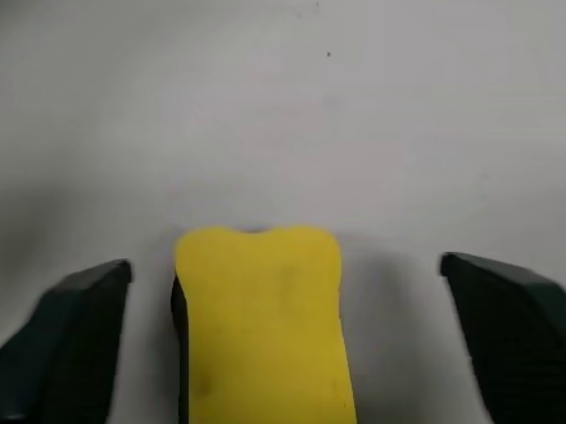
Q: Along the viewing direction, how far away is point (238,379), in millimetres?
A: Close to 97 mm.
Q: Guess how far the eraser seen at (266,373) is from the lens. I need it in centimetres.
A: That's 9.9 cm.
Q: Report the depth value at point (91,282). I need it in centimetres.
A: The depth is 7.9 cm.
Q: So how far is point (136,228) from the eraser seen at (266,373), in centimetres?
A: It's about 5.4 cm.
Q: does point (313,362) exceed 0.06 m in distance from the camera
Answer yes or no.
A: Yes.
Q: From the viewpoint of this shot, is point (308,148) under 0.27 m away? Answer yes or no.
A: Yes.
